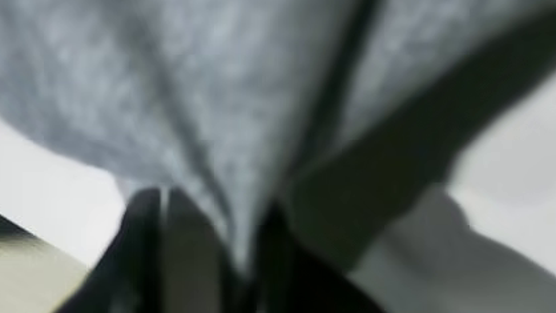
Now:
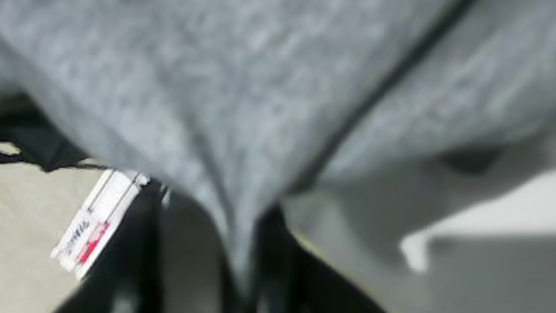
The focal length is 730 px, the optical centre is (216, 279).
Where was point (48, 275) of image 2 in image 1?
out of view
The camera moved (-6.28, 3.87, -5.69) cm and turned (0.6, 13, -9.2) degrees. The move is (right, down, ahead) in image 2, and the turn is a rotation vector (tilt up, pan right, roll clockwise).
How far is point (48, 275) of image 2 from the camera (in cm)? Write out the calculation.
Same point in image 1: out of view, so can't triangulate
Estimated depth ≈ 113.9 cm
